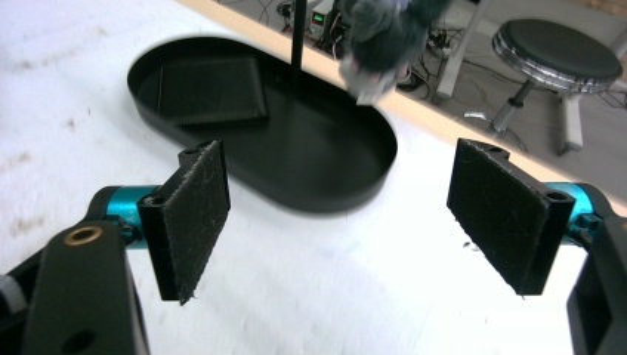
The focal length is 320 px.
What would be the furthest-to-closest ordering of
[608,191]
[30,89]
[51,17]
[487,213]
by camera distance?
[608,191] → [51,17] → [30,89] → [487,213]

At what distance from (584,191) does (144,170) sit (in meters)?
0.305

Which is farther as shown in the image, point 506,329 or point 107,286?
point 506,329

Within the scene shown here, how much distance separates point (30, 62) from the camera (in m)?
0.363

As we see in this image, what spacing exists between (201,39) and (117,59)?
10.6 cm

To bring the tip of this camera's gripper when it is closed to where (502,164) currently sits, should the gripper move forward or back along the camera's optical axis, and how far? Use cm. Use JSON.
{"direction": "back", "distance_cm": 2.3}

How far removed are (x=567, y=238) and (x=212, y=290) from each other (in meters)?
0.216

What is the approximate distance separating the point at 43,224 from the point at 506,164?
1.018 ft

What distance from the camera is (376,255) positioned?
0.880ft

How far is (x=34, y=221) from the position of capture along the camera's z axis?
24.8cm

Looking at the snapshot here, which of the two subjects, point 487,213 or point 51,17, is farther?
point 51,17

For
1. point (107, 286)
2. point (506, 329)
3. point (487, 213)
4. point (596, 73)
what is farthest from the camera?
point (596, 73)

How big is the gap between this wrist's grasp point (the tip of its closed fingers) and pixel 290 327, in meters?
0.150

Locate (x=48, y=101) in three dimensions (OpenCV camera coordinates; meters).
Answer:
(-0.273, -0.080, 0.329)

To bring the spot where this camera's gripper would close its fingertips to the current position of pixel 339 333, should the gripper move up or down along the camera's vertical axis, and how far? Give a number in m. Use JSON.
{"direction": "down", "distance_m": 0.102}

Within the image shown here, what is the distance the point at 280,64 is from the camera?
1.227 feet

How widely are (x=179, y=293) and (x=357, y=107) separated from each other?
304 mm

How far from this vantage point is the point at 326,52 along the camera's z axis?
1562 millimetres

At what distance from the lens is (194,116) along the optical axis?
0.327m

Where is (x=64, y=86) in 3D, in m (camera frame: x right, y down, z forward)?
(-0.270, -0.100, 0.346)

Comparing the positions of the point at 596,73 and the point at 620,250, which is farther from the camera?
the point at 596,73

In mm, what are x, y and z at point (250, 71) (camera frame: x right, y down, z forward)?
(-70, -122, 366)

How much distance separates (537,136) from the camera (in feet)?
4.493

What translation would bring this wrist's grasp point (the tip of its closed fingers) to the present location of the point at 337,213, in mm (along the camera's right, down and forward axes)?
(14, 23, 174)

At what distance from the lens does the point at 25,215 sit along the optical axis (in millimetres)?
251

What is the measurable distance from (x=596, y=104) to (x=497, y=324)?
1.939 meters

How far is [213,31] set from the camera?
452 millimetres
